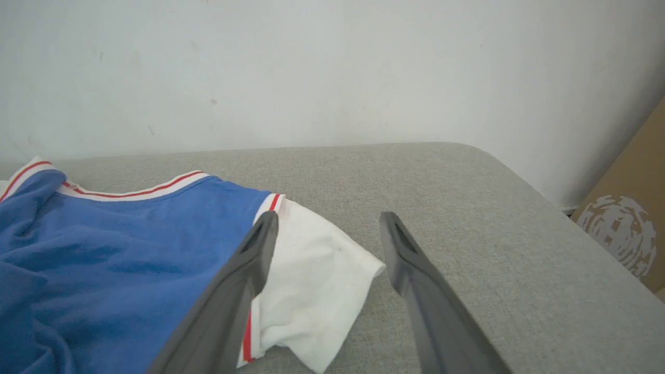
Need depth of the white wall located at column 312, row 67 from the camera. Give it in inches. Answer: 16.9 in
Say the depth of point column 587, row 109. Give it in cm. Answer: 54.1 cm
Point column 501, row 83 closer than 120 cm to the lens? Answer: yes
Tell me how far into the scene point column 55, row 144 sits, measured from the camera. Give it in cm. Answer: 46.0 cm
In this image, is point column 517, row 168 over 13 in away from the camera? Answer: yes
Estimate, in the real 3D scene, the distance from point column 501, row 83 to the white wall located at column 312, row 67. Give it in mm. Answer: 364 mm
